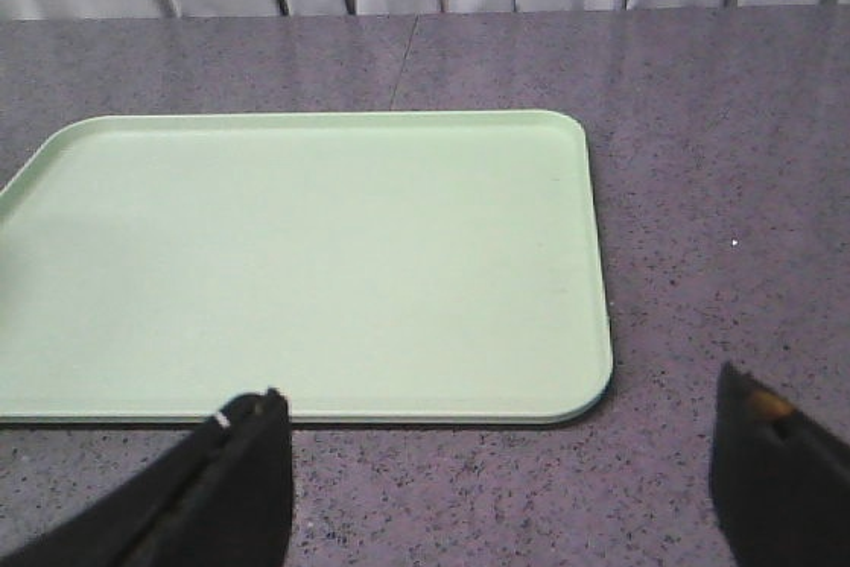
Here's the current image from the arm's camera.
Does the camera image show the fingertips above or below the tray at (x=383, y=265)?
Below
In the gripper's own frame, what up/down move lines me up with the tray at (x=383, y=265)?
3.7 inches down
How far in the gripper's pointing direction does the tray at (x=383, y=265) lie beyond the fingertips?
~11.7 inches
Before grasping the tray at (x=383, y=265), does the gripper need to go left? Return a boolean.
True
